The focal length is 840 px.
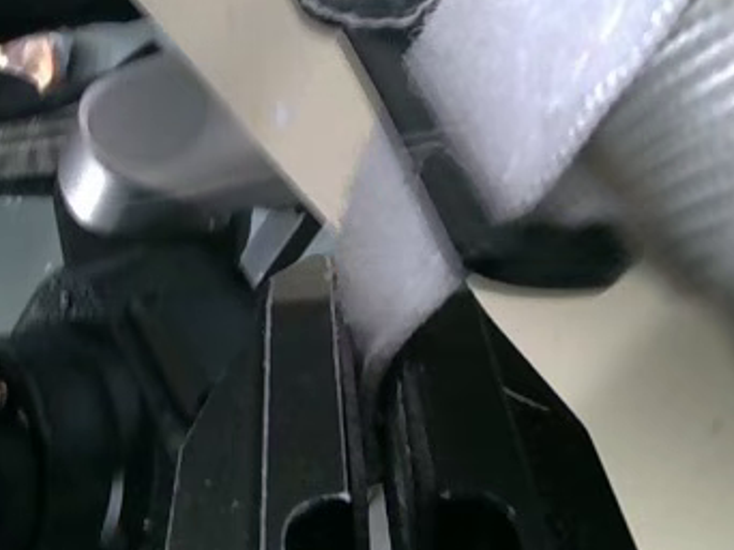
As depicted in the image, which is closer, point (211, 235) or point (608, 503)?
point (608, 503)

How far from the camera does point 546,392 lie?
0.234 ft

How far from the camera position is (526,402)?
0.230ft

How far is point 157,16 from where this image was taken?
0.619 feet

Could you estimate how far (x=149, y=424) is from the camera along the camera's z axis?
0.908 feet

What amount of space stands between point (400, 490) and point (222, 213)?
1.016ft

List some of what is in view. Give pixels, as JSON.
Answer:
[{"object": "white strap", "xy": [383, 226]}]

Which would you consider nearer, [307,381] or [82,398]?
[307,381]

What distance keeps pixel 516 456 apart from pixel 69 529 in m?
0.228

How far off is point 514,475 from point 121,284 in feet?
0.874

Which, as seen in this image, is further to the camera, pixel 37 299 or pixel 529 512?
pixel 37 299

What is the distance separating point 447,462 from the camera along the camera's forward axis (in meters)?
0.065

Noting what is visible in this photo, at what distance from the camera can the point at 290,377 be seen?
2.81 inches

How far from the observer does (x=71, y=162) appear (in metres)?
0.362

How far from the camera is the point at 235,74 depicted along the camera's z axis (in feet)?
0.575

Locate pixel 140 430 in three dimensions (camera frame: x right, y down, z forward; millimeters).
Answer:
(-75, 52, 275)

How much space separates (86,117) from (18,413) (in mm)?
152

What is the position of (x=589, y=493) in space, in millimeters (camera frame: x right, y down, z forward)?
(17, 16, 66)
